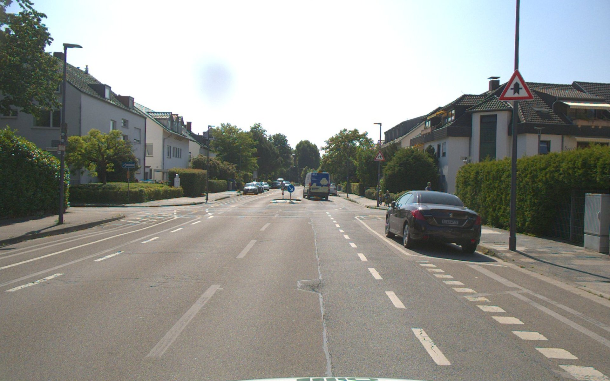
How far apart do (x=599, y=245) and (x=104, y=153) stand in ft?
101

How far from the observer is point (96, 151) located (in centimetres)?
3385

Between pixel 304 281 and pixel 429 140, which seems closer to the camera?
pixel 304 281

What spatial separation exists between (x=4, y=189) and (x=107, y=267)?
10.4 m

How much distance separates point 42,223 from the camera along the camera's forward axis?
1703cm

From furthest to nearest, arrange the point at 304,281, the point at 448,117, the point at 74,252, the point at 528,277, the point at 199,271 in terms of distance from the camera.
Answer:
the point at 448,117, the point at 74,252, the point at 528,277, the point at 199,271, the point at 304,281

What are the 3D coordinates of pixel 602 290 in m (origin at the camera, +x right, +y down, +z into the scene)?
(4.67, 1.57, 8.19)

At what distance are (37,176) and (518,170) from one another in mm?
17415

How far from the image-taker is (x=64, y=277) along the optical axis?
320 inches

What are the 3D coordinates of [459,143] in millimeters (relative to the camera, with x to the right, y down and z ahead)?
(13025, -3653, 44692)

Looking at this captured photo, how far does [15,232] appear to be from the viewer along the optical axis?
14252 millimetres

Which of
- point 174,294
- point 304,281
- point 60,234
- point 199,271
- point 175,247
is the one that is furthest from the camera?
point 60,234

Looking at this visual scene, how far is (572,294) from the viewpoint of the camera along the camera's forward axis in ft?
25.6

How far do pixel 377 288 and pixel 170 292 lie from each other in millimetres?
2887

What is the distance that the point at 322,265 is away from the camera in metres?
9.48

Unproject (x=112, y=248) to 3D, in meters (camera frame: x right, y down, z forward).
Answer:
(-4.48, 1.32, 11.67)

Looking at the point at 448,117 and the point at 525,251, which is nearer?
the point at 525,251

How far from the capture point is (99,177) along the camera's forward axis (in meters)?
41.9

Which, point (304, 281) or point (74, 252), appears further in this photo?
point (74, 252)

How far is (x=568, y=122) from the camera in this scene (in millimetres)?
41246

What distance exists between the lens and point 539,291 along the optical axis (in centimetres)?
785

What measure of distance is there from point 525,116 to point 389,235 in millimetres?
30570

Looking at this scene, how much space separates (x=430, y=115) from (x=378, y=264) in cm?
4653
